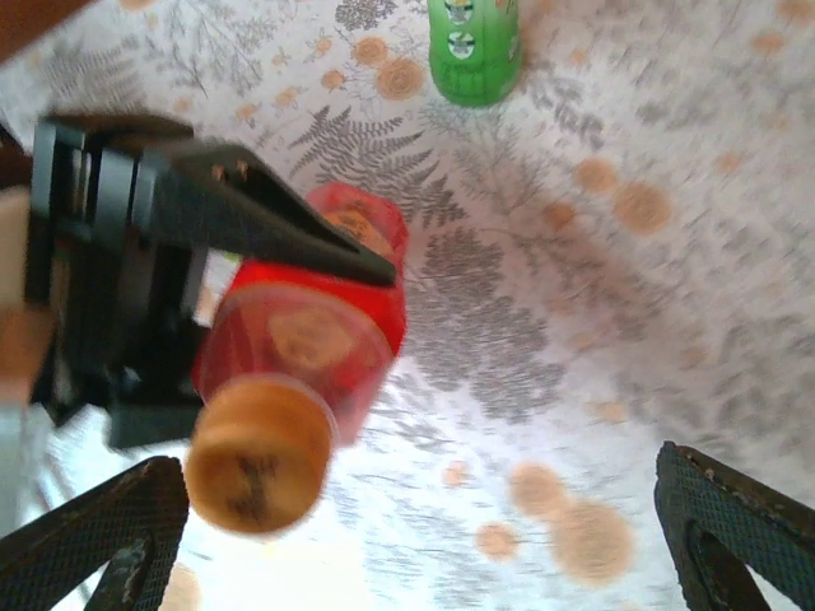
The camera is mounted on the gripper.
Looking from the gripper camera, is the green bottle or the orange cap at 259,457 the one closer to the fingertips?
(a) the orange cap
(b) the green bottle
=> (a)
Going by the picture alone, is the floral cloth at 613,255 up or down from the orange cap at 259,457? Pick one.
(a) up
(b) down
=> (a)
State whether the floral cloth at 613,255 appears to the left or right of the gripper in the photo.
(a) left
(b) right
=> (b)
